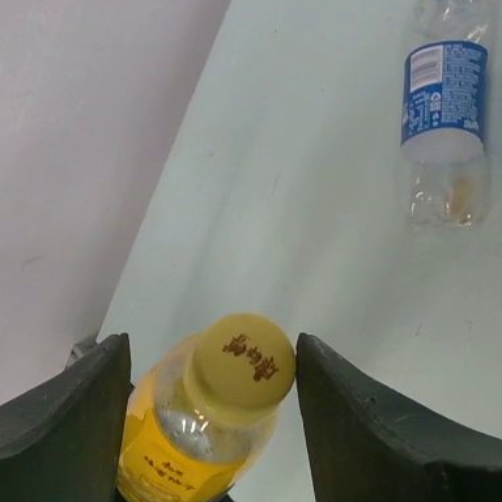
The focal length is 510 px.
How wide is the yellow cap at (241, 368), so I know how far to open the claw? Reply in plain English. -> Approximately 3.2 cm.
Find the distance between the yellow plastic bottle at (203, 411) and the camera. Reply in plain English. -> Close to 14.4 cm.
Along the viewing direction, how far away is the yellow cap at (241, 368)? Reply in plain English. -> Depth: 13.9 cm.
